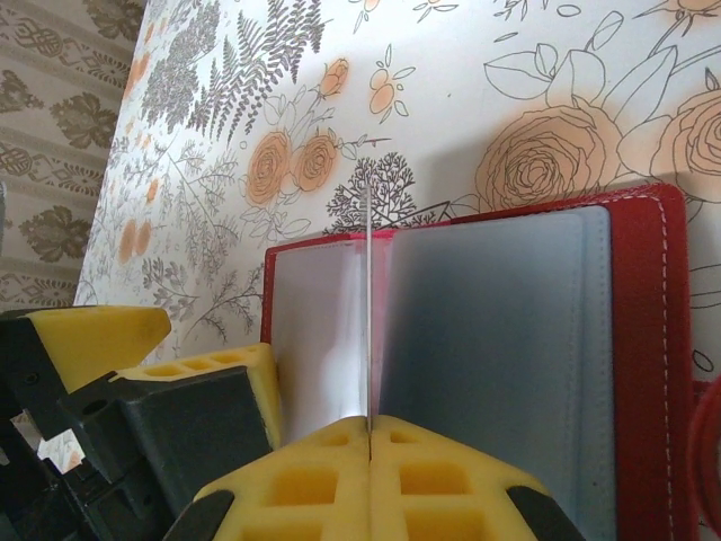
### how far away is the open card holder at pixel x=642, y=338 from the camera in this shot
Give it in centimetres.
It's 9cm away.

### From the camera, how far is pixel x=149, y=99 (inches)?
Its depth is about 16in.

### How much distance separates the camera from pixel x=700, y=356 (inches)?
The camera is 3in from pixel x=700, y=356.

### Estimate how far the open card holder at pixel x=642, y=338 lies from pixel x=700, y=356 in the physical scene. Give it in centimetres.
roughly 1cm

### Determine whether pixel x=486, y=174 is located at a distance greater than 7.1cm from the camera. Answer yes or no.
Yes.

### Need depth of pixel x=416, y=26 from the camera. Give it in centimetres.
Estimated at 17cm.

